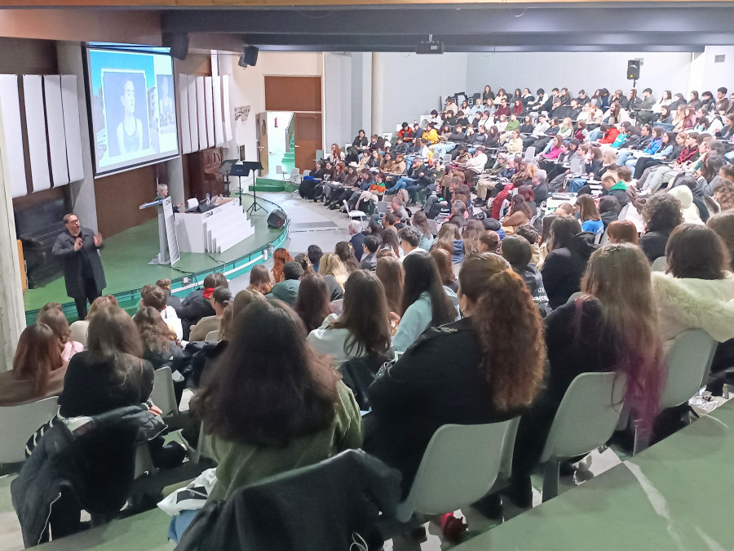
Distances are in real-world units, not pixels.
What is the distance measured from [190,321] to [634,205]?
450cm

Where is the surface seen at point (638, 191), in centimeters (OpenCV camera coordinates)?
(393, -121, 995)

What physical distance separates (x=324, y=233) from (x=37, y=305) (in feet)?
19.1

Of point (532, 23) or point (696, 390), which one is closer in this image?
point (696, 390)

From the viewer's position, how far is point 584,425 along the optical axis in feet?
8.50

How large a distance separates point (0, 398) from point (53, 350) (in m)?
0.28

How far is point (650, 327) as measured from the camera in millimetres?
2549

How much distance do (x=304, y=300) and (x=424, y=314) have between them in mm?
615

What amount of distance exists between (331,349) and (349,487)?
3.88ft

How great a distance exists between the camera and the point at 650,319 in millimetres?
2561

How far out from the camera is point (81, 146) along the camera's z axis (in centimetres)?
894

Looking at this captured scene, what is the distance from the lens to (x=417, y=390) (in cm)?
217

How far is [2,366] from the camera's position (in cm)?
473

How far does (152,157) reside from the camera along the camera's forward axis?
10.9 meters

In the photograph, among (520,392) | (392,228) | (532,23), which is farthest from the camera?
(532,23)

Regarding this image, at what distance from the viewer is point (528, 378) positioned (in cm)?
221

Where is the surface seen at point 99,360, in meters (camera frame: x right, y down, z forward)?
(-0.98, 0.31, 2.54)

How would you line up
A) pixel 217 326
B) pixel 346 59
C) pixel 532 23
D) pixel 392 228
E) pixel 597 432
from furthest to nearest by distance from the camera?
pixel 346 59
pixel 532 23
pixel 392 228
pixel 217 326
pixel 597 432

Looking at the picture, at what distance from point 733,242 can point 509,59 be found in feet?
59.7

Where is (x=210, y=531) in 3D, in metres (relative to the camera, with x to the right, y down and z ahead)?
(-0.39, 0.64, 1.71)

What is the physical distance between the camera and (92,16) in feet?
27.8

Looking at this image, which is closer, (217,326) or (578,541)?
(578,541)
